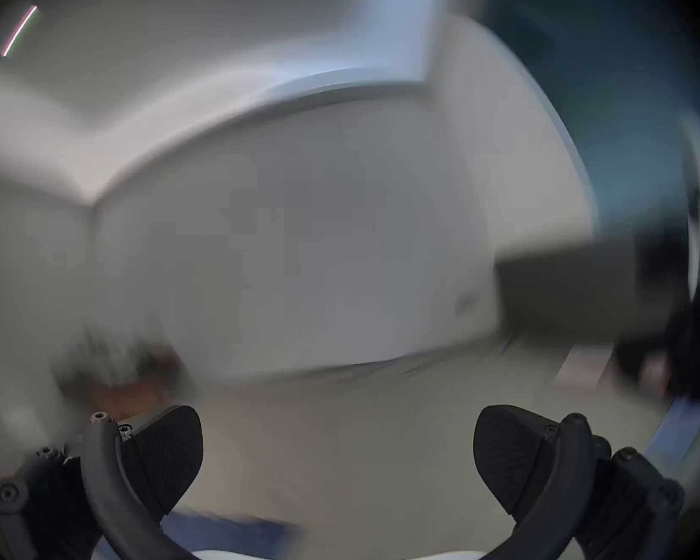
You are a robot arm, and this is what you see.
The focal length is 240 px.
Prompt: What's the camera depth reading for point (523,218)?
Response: approximately 113 cm

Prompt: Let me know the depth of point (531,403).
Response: approximately 61 cm

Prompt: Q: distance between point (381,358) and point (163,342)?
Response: approximately 150 cm

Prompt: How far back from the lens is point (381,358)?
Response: approximately 140 cm

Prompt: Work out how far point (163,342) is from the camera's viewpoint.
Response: approximately 132 cm

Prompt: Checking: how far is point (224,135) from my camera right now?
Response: approximately 142 cm

